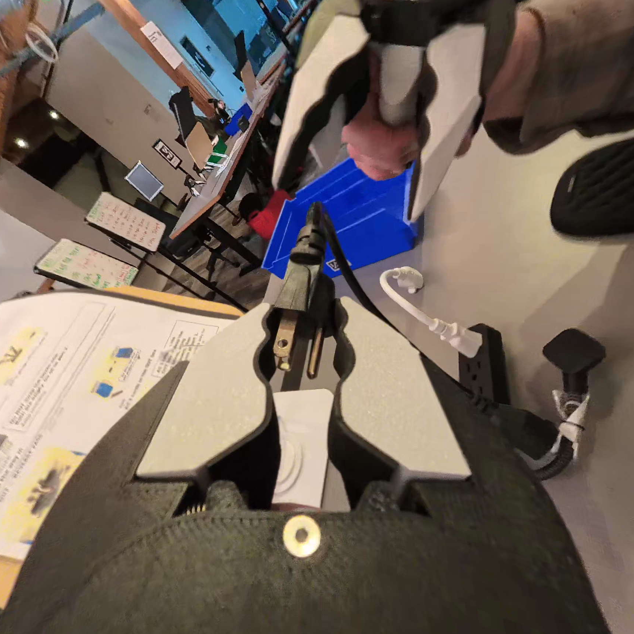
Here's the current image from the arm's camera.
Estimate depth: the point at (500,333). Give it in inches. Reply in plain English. 13.3 inches, roughly.
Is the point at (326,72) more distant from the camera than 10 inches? nope
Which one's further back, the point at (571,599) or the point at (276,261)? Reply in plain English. That would be the point at (276,261).
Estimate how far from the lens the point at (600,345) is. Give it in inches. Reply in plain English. It's 10.1 inches away.
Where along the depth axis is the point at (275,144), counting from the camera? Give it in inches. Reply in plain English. 139.4 inches, roughly.
